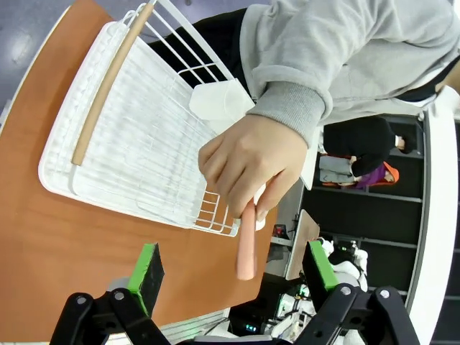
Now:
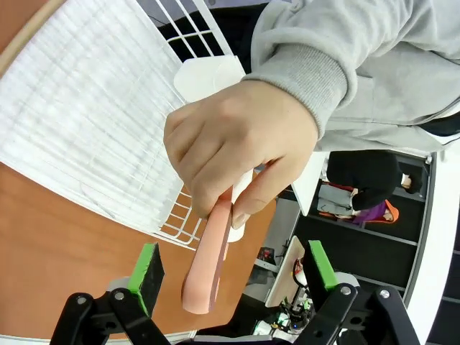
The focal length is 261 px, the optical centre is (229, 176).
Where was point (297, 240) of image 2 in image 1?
[305, 213]
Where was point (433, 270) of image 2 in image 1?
[440, 224]
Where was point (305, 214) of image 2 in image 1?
[309, 188]
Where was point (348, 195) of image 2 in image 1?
[348, 163]
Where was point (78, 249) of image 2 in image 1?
[137, 253]
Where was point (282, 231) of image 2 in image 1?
[290, 207]
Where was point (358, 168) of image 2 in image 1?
[352, 137]
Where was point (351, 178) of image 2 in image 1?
[347, 148]
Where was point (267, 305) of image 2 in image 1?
[287, 279]
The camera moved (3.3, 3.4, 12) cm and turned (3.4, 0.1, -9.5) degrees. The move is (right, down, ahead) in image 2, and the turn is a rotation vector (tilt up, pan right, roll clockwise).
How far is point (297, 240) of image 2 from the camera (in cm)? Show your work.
Same point in image 1: (305, 213)
Lens distortion: small
With the camera's turn undone = (305, 213) rotated by (-3.4, -0.1, 9.5) degrees = (297, 241)
Disparity in y = 241 - 240 = 1 px, too small to triangulate
Depth ≈ 205.9 cm
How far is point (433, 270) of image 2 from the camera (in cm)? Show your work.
Same point in image 1: (440, 224)
Lens distortion: too large to triangulate
Depth ≈ 345.1 cm
